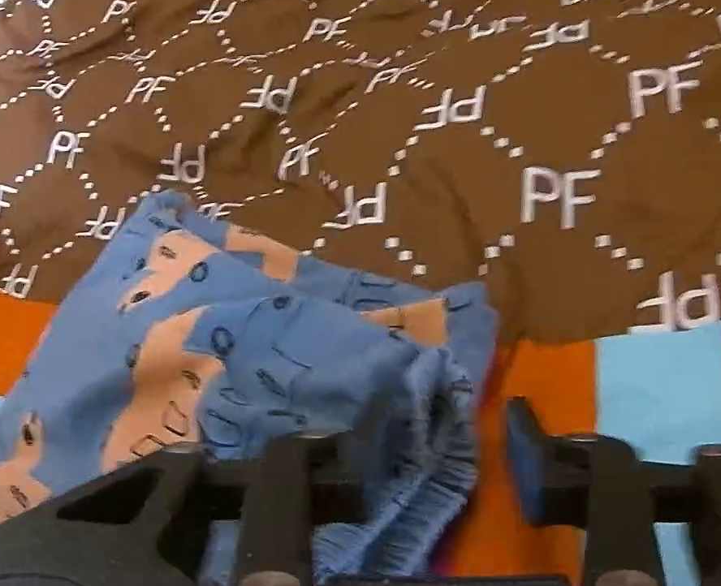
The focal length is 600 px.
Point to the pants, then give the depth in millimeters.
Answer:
[230,346], 204 millimeters

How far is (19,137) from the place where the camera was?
391 millimetres

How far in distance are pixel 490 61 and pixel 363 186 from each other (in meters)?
0.094

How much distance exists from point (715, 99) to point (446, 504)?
196mm

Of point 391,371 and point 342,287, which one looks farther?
point 342,287

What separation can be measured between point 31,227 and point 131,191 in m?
0.082

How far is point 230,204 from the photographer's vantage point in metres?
0.336

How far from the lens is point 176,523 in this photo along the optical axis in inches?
2.93

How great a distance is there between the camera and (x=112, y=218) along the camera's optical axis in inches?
14.89

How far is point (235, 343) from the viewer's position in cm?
20.4

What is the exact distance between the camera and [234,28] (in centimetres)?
43.7

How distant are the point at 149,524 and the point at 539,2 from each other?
1.286ft

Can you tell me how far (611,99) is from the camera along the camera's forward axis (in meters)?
0.238

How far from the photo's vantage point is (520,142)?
9.89 inches

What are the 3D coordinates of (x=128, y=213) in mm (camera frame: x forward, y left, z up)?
(376, 154, 50)

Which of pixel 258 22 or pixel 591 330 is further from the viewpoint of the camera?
pixel 258 22

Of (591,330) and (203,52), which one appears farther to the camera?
(203,52)

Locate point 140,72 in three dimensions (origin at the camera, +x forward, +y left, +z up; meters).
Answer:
(0.408, 0.167, 0.159)
